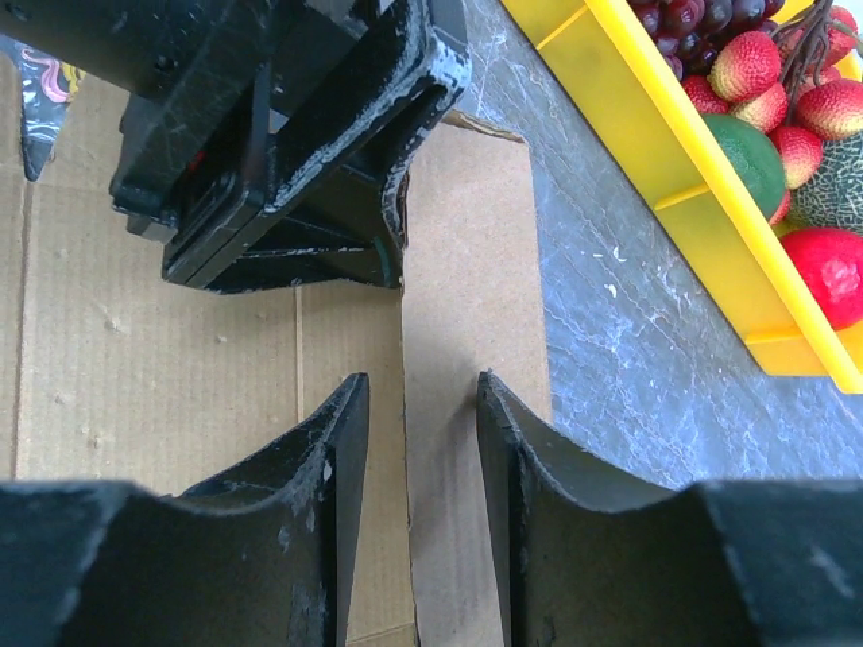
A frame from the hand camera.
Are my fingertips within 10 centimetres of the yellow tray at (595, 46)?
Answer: No.
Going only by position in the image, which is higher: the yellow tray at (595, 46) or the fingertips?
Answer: The yellow tray at (595, 46).
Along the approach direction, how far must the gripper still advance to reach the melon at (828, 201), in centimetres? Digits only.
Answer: 22.4
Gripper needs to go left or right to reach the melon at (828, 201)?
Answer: right
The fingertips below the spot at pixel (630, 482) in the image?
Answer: No.
